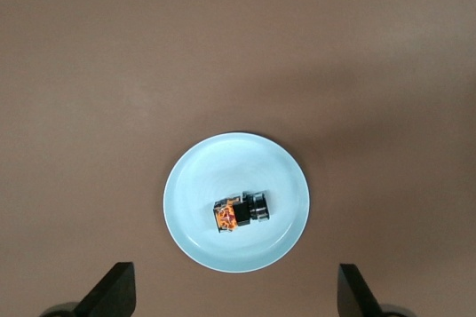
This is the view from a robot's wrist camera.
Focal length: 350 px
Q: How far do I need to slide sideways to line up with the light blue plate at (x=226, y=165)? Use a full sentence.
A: The left/right gap between the gripper fingers and the light blue plate at (x=226, y=165) measures 0.030 m to the left.
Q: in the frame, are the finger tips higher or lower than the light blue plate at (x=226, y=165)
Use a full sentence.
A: In the frame, the finger tips appear lower than the light blue plate at (x=226, y=165).
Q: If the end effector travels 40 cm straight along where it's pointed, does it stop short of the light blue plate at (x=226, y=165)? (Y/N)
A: N
